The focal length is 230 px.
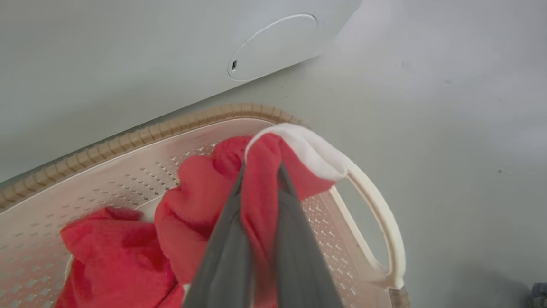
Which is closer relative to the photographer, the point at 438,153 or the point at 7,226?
the point at 7,226

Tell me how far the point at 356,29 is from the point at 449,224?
1.211 ft

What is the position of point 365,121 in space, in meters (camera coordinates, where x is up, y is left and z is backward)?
(0.052, -0.150, -0.385)

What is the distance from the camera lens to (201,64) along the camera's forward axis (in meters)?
0.22

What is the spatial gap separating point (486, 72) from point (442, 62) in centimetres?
10.3

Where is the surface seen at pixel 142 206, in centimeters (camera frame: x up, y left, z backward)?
(-6.1, 15.3, -26.9)

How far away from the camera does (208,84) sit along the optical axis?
0.27 metres

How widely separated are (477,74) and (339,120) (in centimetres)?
32.7

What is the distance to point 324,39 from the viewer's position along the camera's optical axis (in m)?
0.29

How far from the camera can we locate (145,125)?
292 mm

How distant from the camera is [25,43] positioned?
120mm

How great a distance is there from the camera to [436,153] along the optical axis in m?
0.40

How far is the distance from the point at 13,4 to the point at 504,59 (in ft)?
2.41

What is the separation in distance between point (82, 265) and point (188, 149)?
131 millimetres

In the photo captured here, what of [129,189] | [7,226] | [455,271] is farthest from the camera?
[455,271]

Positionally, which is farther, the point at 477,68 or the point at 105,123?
the point at 477,68

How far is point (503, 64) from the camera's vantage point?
0.47m

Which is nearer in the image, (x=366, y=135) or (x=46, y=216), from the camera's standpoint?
(x=46, y=216)

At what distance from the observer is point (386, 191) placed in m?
0.36

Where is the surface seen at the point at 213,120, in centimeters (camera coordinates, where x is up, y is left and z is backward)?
(2.6, 4.8, -18.5)

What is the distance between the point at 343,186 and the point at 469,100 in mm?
322

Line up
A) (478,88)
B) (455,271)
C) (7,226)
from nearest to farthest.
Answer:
(7,226) < (455,271) < (478,88)

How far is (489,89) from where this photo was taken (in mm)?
450
